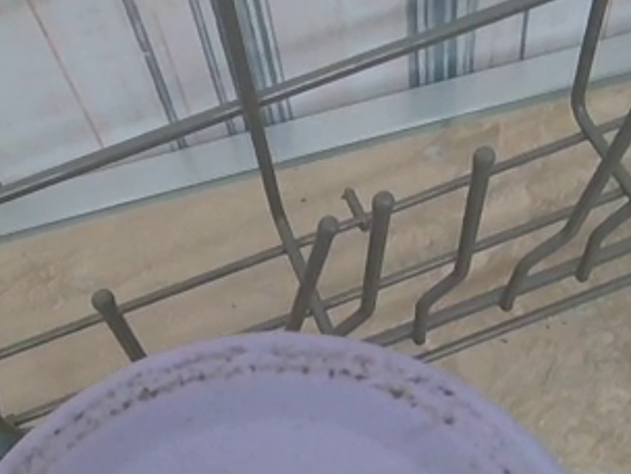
[request] Estimate how far from the lens the surface at (125, 225) is. Measure in inches.
[reply] It's roughly 13.2 in from the lens.
[request] dist the surface at (237, 206) to the surface at (322, 312) in inches?
[reply] approx 2.9 in
[request] Tell me which of the surface at (322, 312) and the surface at (503, 154) is more distant from the lens.
[reply] The surface at (503, 154) is further.
[request] Which of these is closer to the viewer: the surface at (237, 206) or the surface at (326, 391)?
[reply] Should be the surface at (326, 391).
